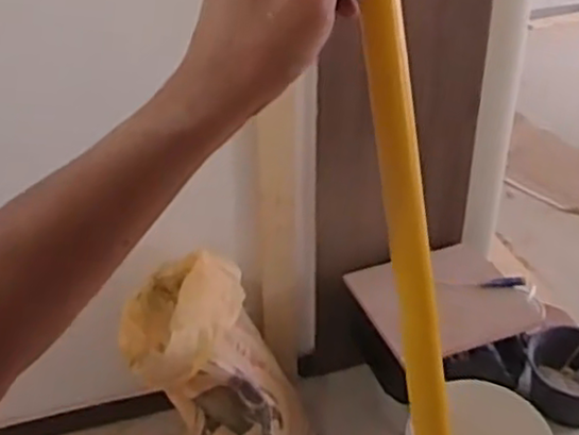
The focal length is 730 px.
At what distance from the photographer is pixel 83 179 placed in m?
0.363

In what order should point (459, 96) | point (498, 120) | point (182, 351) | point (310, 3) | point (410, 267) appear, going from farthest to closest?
point (498, 120) > point (459, 96) > point (182, 351) > point (410, 267) > point (310, 3)

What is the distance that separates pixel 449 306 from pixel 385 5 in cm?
161.8

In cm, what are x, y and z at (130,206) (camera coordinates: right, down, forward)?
(-8.3, -0.6, 37.5)

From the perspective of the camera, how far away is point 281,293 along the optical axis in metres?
2.041

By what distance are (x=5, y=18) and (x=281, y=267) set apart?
1.180 meters

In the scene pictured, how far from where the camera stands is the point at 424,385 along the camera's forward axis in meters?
0.428

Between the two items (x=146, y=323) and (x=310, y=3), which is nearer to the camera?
(x=310, y=3)

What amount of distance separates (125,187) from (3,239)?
0.079 m

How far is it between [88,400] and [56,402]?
0.293 feet

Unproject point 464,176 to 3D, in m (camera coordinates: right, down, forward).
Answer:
(0.469, -0.114, 1.965)

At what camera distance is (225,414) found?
1.722 metres

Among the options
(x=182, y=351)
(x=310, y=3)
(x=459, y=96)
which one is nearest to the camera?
(x=310, y=3)

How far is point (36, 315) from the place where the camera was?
40.8 centimetres

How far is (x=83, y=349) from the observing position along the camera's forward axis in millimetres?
2093

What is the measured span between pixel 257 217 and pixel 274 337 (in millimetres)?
430

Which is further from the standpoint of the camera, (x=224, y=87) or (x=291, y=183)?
(x=291, y=183)

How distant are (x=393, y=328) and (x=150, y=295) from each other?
640mm

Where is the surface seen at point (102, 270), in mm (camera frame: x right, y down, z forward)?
(-104, 29, 406)

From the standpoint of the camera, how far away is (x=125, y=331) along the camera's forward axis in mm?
1637

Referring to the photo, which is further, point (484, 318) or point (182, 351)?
point (484, 318)

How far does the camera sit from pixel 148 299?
179.3 cm

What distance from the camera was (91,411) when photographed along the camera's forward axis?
2110mm
